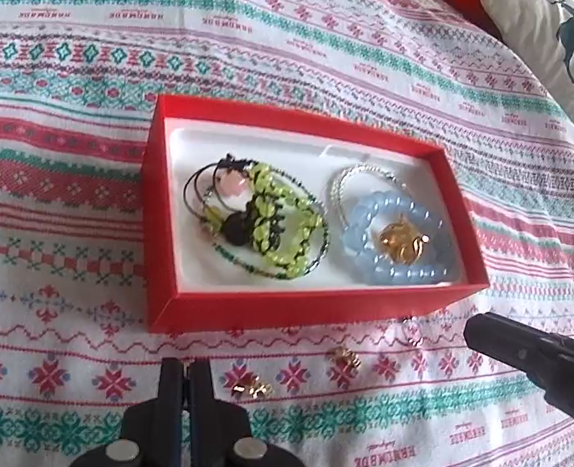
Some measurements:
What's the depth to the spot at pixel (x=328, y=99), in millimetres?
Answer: The spot at pixel (x=328, y=99) appears at a camera distance of 299 millimetres.
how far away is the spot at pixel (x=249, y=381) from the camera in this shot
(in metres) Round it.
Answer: Seen from the camera, the spot at pixel (x=249, y=381) lies at a depth of 0.18 metres.
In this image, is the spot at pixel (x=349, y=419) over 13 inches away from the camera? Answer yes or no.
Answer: No.
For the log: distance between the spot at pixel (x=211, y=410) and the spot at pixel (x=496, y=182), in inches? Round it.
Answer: Between the spot at pixel (x=211, y=410) and the spot at pixel (x=496, y=182), the distance is 16 inches.
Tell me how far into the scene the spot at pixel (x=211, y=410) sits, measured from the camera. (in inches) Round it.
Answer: The spot at pixel (x=211, y=410) sits 3 inches from the camera.
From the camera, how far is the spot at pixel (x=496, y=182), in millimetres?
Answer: From where the picture was taken, the spot at pixel (x=496, y=182) is about 386 millimetres away.
